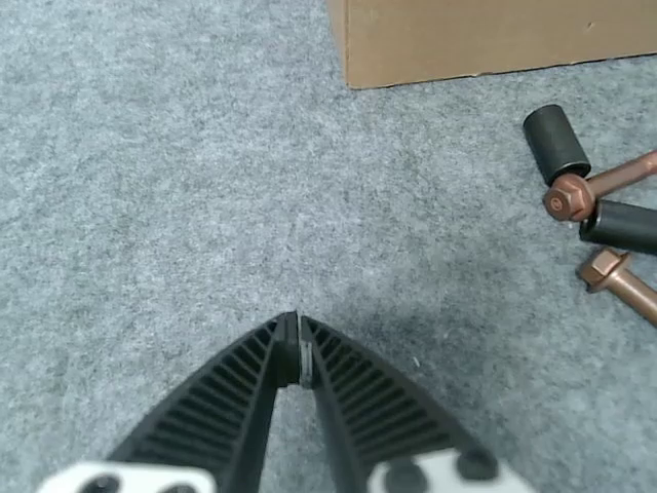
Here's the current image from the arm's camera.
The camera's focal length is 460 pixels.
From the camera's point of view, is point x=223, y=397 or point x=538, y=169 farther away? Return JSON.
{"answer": "point x=538, y=169"}
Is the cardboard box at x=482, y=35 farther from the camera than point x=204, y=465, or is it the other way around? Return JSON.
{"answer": "cardboard box at x=482, y=35"}
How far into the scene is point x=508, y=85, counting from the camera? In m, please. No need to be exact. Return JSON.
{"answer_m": 0.24}
